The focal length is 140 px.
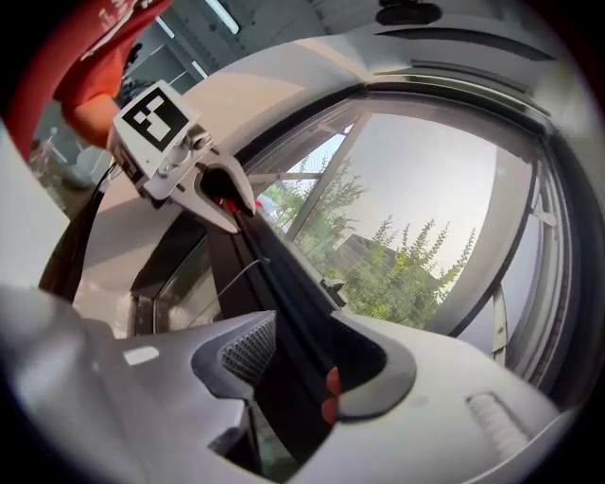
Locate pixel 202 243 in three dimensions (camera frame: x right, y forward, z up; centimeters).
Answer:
(-37.4, 48.5, -0.5)

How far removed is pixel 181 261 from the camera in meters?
0.477

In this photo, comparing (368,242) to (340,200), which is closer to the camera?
(368,242)

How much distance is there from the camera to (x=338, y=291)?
1.514ft

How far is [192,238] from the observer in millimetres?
459

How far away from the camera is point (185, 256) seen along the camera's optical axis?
0.480 meters

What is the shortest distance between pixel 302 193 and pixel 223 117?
415 millimetres

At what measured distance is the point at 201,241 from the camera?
0.481 m

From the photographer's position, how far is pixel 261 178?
0.460 meters

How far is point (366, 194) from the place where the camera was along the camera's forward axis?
473 millimetres

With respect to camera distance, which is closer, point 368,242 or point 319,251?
point 368,242

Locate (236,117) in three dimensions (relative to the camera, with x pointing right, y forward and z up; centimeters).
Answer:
(-18.5, 31.5, 35.7)

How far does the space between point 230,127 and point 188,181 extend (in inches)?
13.14

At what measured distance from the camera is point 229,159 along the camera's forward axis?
0.161 meters

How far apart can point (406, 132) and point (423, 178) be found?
208 millimetres

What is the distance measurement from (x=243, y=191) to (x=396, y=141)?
574mm

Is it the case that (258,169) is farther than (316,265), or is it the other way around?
(316,265)
